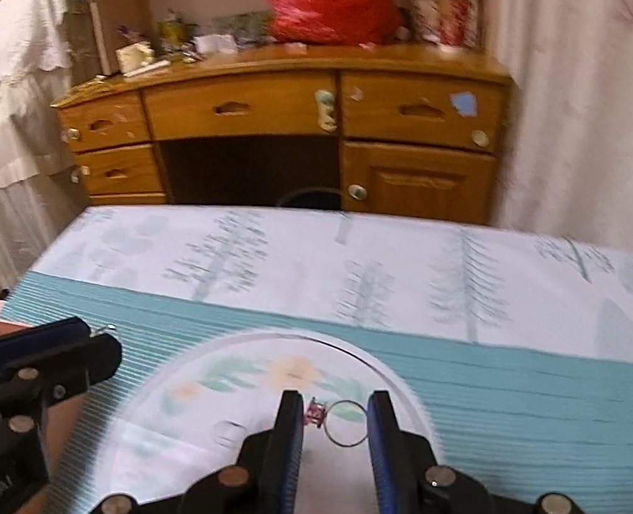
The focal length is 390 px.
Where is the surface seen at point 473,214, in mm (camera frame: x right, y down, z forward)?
(362, -105, 845)

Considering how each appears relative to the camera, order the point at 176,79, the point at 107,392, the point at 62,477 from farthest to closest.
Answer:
the point at 176,79, the point at 107,392, the point at 62,477

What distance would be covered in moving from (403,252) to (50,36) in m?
1.30

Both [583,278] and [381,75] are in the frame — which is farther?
[381,75]

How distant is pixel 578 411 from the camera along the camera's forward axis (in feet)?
0.62

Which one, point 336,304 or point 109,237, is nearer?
point 336,304

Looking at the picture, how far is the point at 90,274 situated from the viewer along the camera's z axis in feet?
1.11

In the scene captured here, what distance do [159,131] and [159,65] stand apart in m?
0.21

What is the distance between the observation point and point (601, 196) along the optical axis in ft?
1.33

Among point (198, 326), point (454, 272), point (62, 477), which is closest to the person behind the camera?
point (62, 477)

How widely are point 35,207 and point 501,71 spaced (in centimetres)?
135.7

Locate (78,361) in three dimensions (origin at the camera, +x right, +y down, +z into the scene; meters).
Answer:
(-0.089, 0.036, 0.121)

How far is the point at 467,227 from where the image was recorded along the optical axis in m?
0.34

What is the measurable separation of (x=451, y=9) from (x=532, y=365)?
0.85m

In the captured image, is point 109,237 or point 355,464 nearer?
point 355,464

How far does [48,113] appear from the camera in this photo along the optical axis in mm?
959

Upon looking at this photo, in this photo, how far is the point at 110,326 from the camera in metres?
0.28

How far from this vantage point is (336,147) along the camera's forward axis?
2.910ft

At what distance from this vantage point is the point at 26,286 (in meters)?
0.34

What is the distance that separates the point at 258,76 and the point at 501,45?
0.55 meters

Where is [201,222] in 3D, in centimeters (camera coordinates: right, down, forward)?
(-11.7, -3.6, 38.4)

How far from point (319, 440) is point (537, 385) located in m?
0.14

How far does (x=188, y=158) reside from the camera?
1072 millimetres
